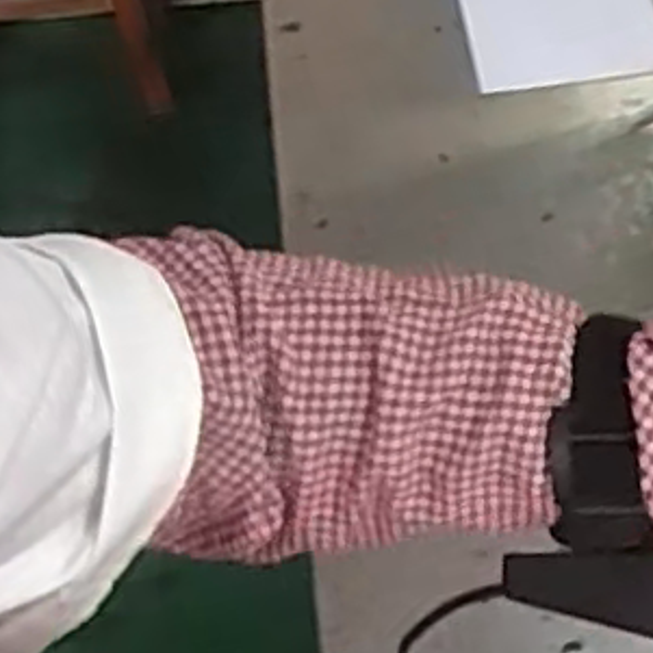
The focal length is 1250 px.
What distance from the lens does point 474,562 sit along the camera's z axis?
0.823 meters

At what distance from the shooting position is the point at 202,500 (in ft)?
1.411

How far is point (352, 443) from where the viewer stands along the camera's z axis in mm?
417

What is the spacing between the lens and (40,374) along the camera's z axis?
343 mm

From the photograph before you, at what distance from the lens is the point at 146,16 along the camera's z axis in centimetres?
191.4

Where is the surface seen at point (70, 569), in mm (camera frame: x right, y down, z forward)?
(-69, 66, 364)

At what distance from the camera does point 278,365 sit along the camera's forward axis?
0.417 metres

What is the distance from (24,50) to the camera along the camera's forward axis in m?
1.994

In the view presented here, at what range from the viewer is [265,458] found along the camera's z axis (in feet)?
1.383

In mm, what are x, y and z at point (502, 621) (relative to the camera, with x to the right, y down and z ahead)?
(111, 184, 795)

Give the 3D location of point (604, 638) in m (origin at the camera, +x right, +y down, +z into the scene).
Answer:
(0.176, 0.197, 0.796)

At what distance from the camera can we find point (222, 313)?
0.416 meters
